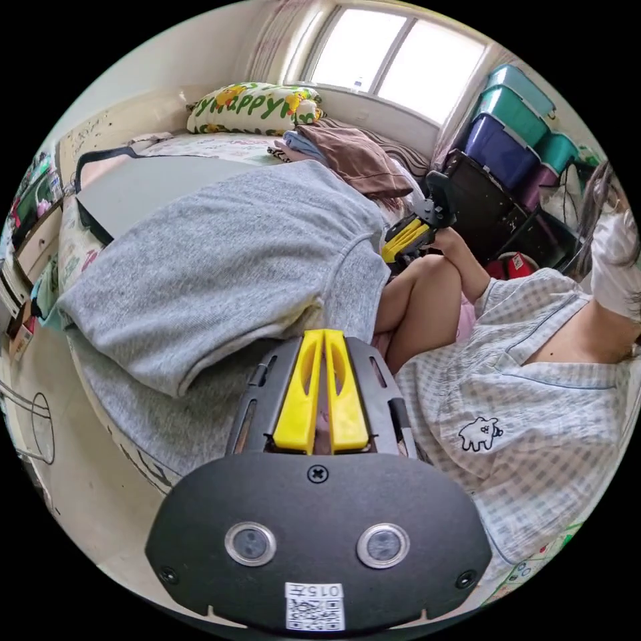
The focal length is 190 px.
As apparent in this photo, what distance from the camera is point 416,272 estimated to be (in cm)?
42.7

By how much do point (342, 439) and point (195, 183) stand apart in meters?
0.519

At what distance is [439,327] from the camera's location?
397mm

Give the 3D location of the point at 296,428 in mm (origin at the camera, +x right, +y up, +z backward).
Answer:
(-10, -38, -65)

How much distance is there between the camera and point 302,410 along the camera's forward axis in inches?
2.82

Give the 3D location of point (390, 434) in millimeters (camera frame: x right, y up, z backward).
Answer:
(25, -40, -61)

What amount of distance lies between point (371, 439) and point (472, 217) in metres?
1.296

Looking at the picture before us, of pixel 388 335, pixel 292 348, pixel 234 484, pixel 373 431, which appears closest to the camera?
pixel 234 484

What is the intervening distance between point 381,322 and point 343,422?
48.8cm

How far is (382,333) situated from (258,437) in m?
0.538

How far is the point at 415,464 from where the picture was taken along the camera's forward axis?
45 mm

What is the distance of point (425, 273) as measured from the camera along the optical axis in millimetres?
410

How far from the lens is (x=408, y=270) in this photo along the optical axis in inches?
17.75

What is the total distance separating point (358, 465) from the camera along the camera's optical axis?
4.7 cm

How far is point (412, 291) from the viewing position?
440mm

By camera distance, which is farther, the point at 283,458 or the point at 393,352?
the point at 393,352

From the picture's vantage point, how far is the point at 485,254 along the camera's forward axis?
0.833 metres

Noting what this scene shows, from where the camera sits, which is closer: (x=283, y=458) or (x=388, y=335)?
(x=283, y=458)

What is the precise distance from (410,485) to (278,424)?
5.1cm

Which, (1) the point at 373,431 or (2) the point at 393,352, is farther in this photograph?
(2) the point at 393,352

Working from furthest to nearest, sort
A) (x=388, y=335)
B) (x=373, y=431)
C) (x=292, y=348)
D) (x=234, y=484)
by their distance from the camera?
(x=388, y=335) > (x=292, y=348) > (x=373, y=431) > (x=234, y=484)

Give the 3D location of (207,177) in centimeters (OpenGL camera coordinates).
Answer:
(-26.9, 34.6, -30.1)
